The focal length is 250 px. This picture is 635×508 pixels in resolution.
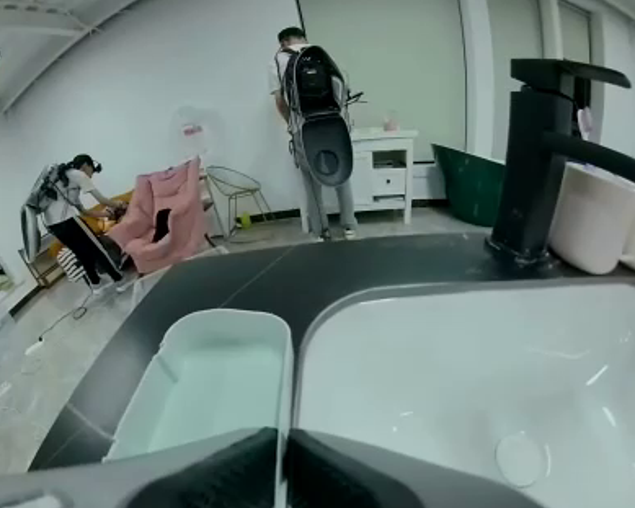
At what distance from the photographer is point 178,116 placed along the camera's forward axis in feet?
7.31

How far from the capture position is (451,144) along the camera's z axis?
2543 mm

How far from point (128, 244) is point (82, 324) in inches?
33.94

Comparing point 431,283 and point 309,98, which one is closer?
point 431,283

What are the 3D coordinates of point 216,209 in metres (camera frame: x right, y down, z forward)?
(-0.993, -0.467, 2.366)

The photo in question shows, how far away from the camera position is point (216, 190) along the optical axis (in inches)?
89.66

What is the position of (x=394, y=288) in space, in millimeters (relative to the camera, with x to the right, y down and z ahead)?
(65, 27, 206)

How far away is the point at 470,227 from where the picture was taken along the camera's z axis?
2132 mm

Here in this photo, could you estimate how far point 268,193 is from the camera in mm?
2637

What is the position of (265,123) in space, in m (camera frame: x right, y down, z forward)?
(-0.477, -1.295, 2.334)

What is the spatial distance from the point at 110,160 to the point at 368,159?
9.254 feet

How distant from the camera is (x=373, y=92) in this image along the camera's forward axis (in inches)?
91.81

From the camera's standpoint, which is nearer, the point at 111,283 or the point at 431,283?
the point at 431,283

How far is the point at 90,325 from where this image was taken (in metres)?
1.41

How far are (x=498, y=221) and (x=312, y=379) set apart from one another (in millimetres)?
234

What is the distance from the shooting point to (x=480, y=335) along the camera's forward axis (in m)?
0.17

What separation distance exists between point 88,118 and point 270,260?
352.3 cm

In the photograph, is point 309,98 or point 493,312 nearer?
point 493,312

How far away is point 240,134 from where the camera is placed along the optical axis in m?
2.36

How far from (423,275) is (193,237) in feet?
5.72

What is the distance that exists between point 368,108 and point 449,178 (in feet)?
3.40

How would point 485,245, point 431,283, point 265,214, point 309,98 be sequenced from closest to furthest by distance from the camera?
point 431,283, point 485,245, point 309,98, point 265,214

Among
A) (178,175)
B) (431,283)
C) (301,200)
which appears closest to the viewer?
(431,283)
